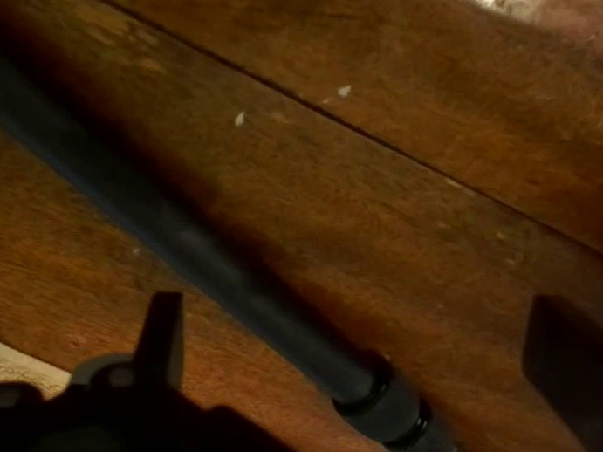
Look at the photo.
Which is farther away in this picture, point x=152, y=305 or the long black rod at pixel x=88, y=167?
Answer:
The long black rod at pixel x=88, y=167.
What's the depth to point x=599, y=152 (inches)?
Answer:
10.6 in.
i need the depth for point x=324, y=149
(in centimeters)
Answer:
25.1 cm.
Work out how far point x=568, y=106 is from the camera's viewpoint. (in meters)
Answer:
0.258 m.
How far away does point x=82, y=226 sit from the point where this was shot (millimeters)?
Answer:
252 mm.
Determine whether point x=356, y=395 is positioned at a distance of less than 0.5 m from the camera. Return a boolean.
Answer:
True
